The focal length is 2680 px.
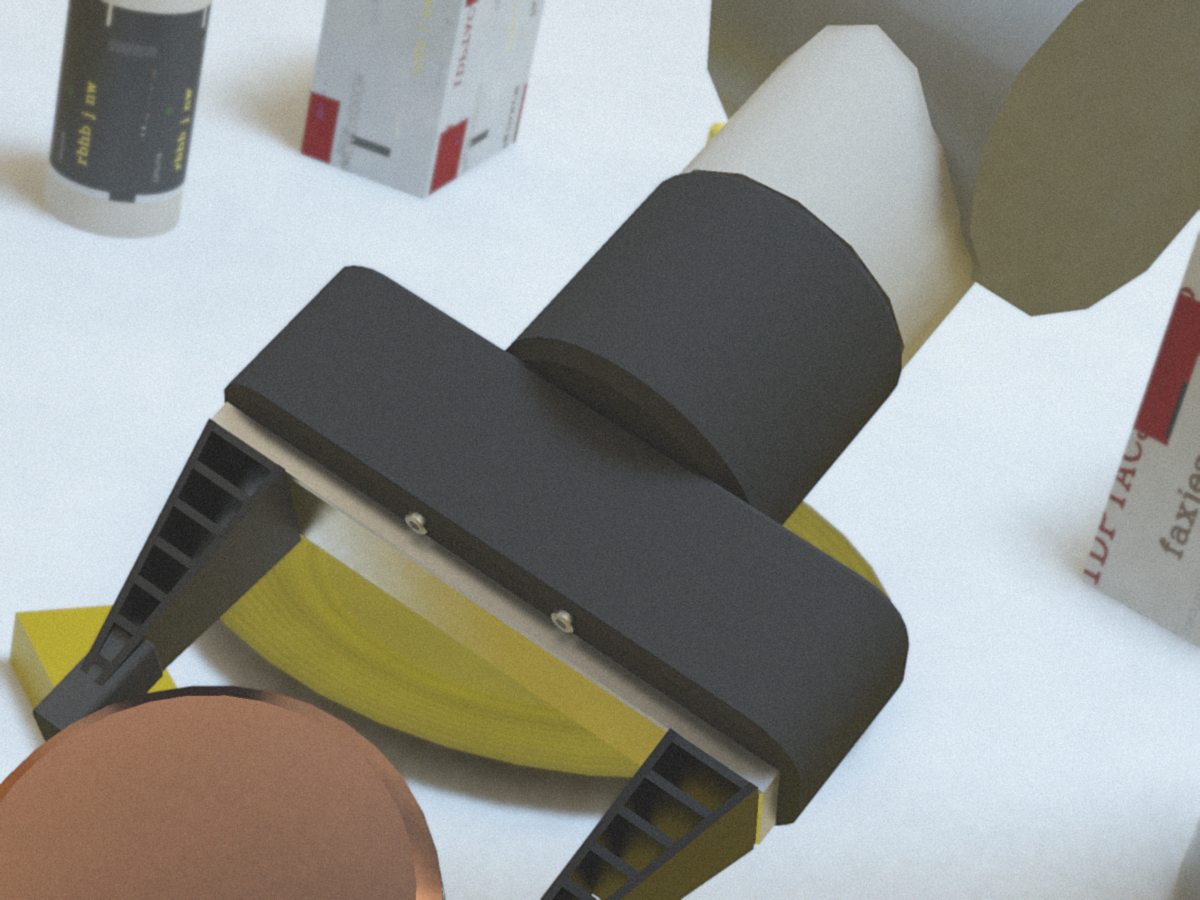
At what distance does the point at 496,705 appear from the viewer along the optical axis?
2.534ft

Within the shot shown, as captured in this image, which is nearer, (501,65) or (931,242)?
(931,242)

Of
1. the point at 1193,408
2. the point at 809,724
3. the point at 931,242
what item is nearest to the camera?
the point at 809,724

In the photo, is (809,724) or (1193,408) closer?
(809,724)

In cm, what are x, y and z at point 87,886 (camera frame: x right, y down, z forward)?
(-8.6, 7.4, 45.2)

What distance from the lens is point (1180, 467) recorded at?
89.9cm

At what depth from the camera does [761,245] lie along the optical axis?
50.3 centimetres

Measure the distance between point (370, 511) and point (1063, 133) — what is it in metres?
0.15

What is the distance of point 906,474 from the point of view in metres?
0.98

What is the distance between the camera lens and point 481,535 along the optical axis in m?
0.48

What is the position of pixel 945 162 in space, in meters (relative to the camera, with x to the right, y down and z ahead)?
(0.067, -0.056, 0.522)

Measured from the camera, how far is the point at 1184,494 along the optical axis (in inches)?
35.43

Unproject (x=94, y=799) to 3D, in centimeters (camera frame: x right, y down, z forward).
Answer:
(-8.7, 6.0, 46.0)

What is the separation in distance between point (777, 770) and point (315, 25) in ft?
2.83

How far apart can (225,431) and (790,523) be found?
1.373 ft

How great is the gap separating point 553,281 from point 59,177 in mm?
197

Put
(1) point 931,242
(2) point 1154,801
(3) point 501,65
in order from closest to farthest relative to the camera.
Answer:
(1) point 931,242
(2) point 1154,801
(3) point 501,65

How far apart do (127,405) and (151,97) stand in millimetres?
148

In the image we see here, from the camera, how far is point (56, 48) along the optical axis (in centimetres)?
117.9

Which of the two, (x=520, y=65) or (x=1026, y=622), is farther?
(x=520, y=65)

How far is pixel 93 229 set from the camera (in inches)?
40.01

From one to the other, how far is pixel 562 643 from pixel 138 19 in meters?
0.56

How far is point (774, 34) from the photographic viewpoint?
554mm
